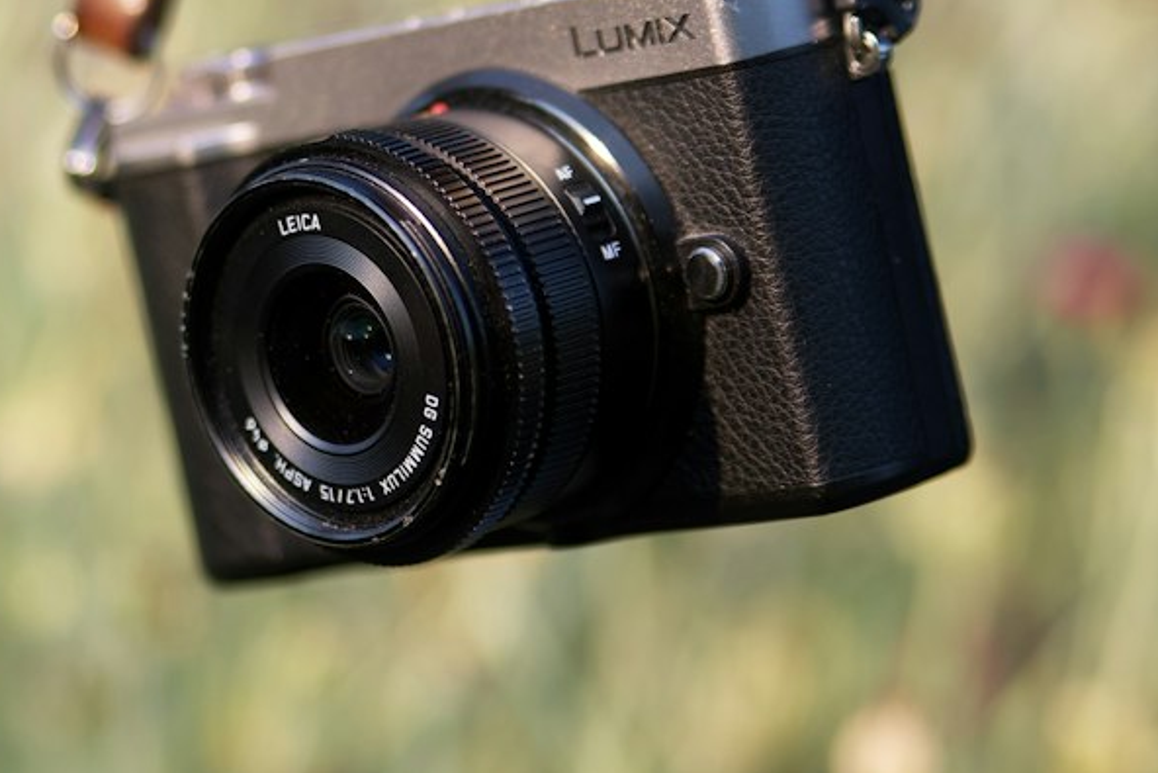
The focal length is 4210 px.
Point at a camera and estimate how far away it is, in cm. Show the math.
Pixel: (538, 272)
Edge pixels: (155, 319), (920, 226)
Size in the image = √((920 - 155)² + (319 - 226)²) = 771 px
True size ≈ 10.3 cm
Depth = focal length · true size / size in the image = 4210 · 10.3 / 771 = 56.2 cm
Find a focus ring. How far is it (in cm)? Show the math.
Pixel: (507, 294)
Edge pixels: (433, 122), (523, 503)
Size in the image = √((523 - 433)² + (503 - 122)²) = 391 px
True size ≈ 5.1 cm
Depth = focal length · true size / size in the image = 4210 · 5.1 / 391 = 54.9 cm
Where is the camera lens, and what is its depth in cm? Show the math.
Pixel: (417, 327)
Edge pixels: (225, 464), (617, 192)
Size in the image = √((617 - 225)² + (464 - 192)²) = 477 px
True size ≈ 6.3 cm
Depth = focal length · true size / size in the image = 4210 · 6.3 / 477 = 55.6 cm
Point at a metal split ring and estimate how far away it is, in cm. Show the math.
Pixel: (100, 98)
Edge pixels: (75, 12), (102, 175)
Size in the image = √((102 - 75)² + (175 - 12)²) = 165 px
True size ≈ 2.5 cm
Depth = focal length · true size / size in the image = 4210 · 2.5 / 165 = 63.8 cm
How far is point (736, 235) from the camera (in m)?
0.56
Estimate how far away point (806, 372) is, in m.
0.56
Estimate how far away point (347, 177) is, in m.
0.55
